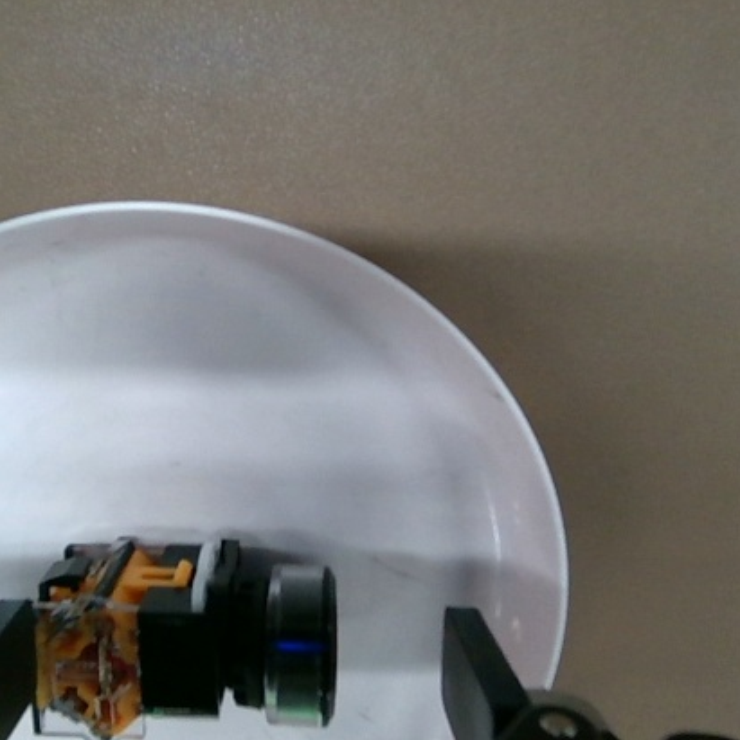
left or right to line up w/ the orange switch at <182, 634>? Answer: left
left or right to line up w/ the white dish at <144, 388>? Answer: left
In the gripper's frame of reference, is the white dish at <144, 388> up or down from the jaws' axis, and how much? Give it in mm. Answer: up by 55mm
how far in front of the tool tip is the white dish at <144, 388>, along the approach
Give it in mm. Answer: 6mm
